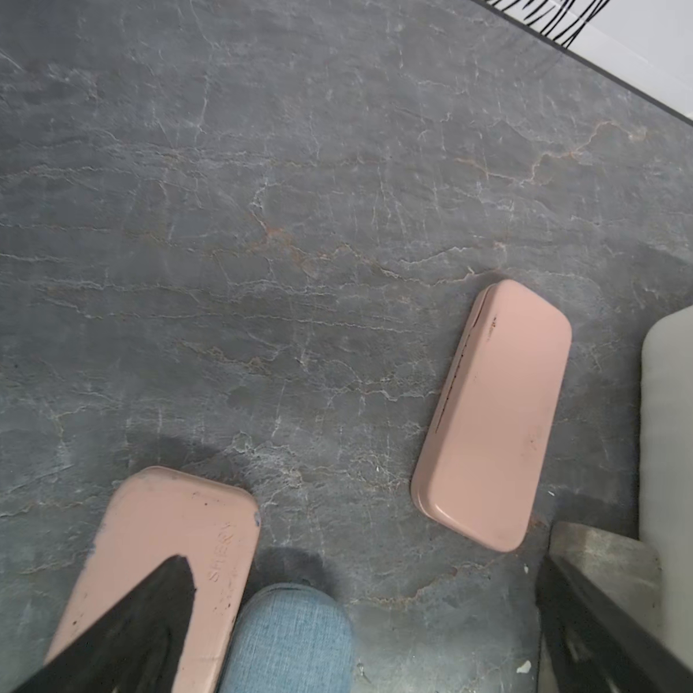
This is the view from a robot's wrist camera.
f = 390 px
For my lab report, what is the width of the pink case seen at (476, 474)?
around 7.5 centimetres
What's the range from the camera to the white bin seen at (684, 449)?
around 27.0 centimetres
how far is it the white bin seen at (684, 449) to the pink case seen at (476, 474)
around 16.0 centimetres
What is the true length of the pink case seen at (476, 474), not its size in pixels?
around 16.0 centimetres
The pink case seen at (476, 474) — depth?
around 23.3 centimetres
